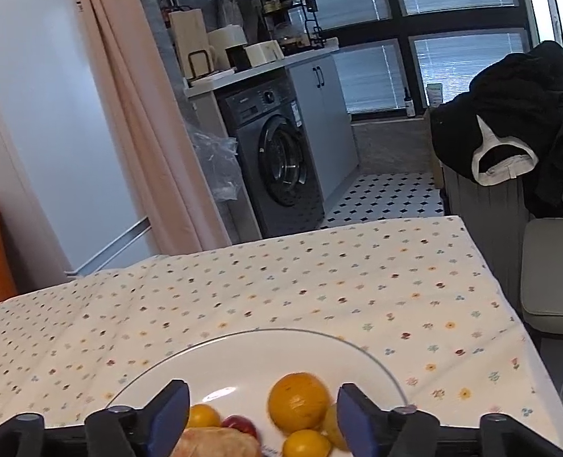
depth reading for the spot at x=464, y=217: 112.1 cm.
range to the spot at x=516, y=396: 22.4 cm.
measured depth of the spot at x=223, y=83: 160.7 cm.
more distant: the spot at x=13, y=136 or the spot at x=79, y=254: The spot at x=79, y=254.
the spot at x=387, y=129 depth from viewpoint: 264.0 cm.
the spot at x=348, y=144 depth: 266.9 cm.
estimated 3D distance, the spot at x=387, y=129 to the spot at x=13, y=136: 223.2 cm.
